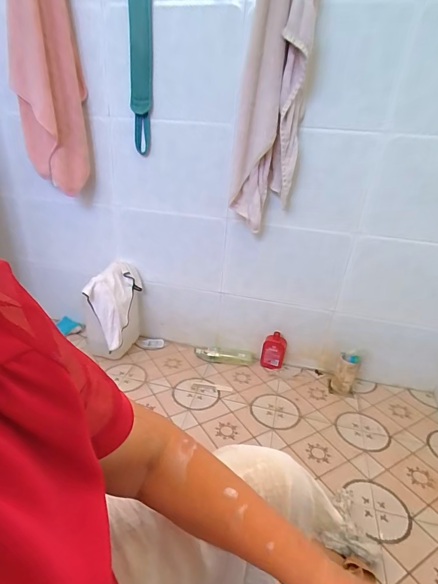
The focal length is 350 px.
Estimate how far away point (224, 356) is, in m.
1.452
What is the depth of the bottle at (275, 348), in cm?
143.3
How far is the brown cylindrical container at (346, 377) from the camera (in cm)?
133.6
